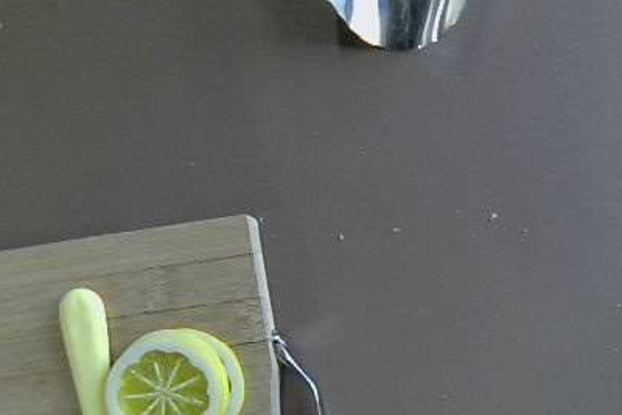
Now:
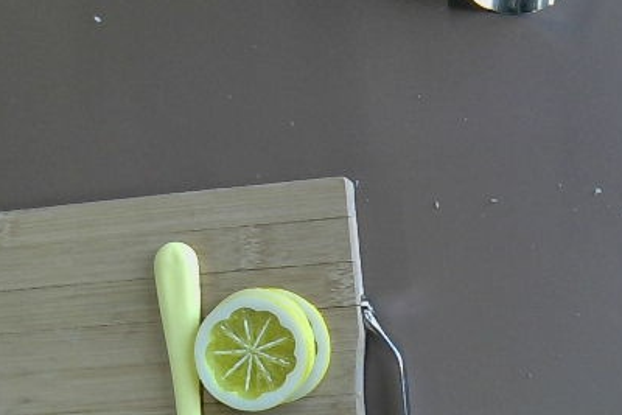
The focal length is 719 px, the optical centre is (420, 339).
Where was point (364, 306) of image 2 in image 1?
[276, 341]
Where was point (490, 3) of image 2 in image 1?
[378, 40]
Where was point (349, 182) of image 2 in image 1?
[252, 219]
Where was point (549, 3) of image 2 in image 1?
[433, 40]
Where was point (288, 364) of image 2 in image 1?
[202, 403]
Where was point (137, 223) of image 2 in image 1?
[39, 271]
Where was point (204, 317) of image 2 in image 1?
[114, 362]
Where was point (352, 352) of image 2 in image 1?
[266, 386]
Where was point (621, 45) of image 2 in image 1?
[506, 76]
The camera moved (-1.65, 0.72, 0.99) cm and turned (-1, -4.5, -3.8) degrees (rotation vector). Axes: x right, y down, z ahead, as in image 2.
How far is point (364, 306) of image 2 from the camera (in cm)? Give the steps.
Same point in image 1: (276, 341)
Lens distortion: small
With the camera's turn undone = (276, 341) rotated by (1, 4.5, 3.8) degrees = (334, 321)
Parallax in x = 334 - 364 = -30 px
Pixels from centre = 334 - 420 = -86 px
Depth = (focal length · move right - pixels from centre · move ahead) / parallax = (719 · (-1.65) - (-86) · 0.99) / (-30) = (-1186.35 - (-85.14)) / (-30) = -1101.21 / (-30) = 36.7 cm
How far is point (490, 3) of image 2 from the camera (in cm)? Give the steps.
Same point in image 1: (378, 40)
Lens distortion: small
With the camera's turn undone = (378, 40) rotated by (1, 4.5, 3.8) degrees = (455, 25)
Parallax in x = 455 - 490 = -35 px
Pixels from centre = 455 - 420 = 35 px
Depth = (focal length · move right - pixels from centre · move ahead) / parallax = (719 · (-1.65) - 35 · 0.99) / (-35) = (-1186.35 - 34.65) / (-35) = -1221 / (-35) = 34.9 cm
